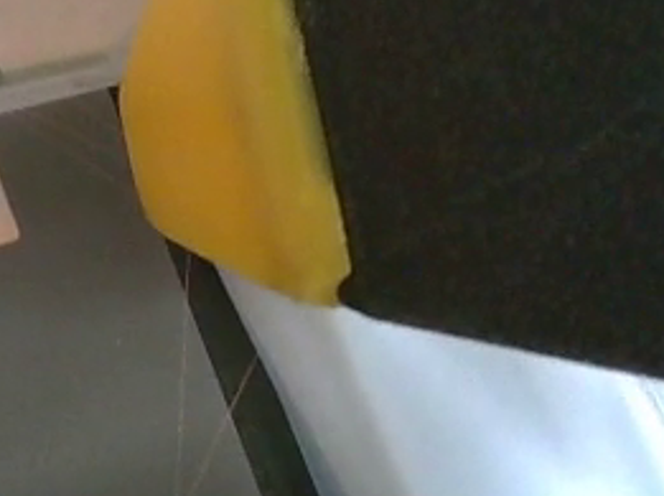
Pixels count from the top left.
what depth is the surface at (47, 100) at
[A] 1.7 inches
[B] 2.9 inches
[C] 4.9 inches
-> C
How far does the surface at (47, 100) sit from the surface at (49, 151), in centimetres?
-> 0.8 centimetres.
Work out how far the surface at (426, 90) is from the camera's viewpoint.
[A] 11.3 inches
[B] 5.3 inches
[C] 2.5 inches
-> C
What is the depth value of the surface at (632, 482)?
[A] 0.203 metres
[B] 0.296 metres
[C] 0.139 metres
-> C
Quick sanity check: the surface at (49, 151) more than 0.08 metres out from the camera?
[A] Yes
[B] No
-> A
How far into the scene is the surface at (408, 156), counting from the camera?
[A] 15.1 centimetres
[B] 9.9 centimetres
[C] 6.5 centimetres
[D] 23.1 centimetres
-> C
